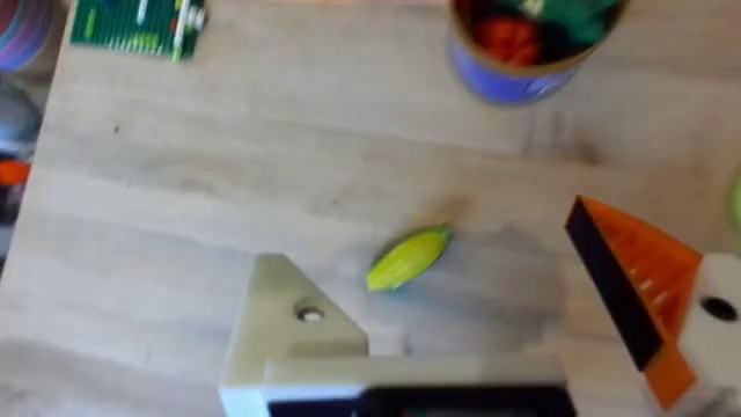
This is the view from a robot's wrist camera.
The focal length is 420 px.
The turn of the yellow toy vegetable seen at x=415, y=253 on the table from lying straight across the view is 36 deg.
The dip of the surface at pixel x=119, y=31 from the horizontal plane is 5 deg.
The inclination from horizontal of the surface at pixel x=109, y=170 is 0 deg.
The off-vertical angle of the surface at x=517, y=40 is 70 deg.
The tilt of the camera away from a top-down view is 14 deg.
